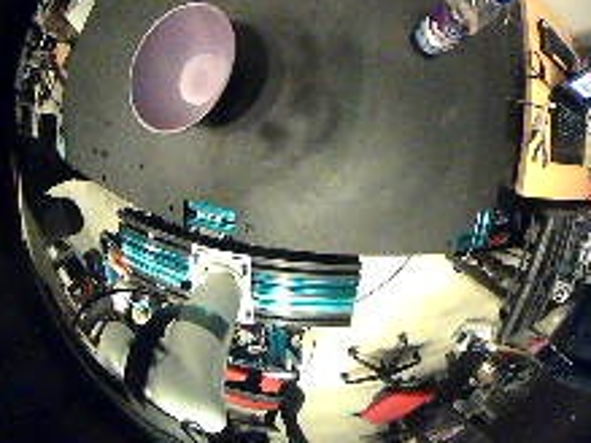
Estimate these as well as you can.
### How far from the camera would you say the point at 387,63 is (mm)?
237 millimeters.

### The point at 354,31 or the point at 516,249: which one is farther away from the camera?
The point at 516,249.

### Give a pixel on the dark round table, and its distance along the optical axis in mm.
338,120, 279 millimeters

